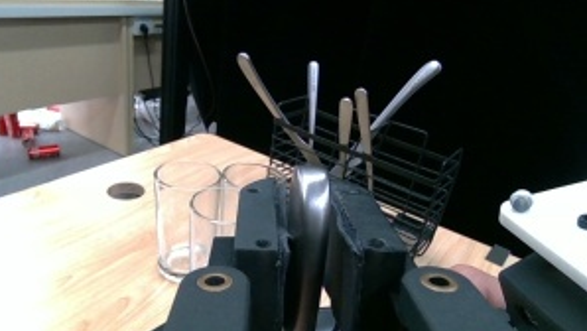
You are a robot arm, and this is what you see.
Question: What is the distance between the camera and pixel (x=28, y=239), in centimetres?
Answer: I'd estimate 43.8 centimetres.

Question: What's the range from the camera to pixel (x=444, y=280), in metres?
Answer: Somewhere near 0.075 metres.

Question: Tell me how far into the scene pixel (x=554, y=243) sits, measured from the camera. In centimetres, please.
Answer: It's 11.0 centimetres away.

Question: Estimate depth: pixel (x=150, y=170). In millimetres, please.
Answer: Close to 625 millimetres.

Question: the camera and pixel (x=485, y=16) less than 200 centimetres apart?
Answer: yes

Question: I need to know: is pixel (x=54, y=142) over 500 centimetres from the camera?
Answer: no

